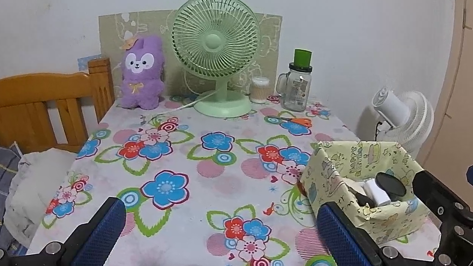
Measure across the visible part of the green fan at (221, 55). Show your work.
Physical span ≈ 19.2 cm
Endpoints: (173, 49), (252, 59)
Span in pixels = sqrt((252 - 173)^2 + (59 - 49)^2) = 80 px
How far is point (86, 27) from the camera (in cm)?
60.8
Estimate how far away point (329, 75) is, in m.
0.789
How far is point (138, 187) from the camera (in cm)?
38.3
